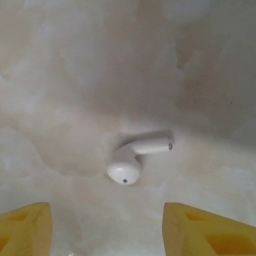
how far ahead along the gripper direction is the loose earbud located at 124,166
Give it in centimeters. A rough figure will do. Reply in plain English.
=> 4 cm ahead.
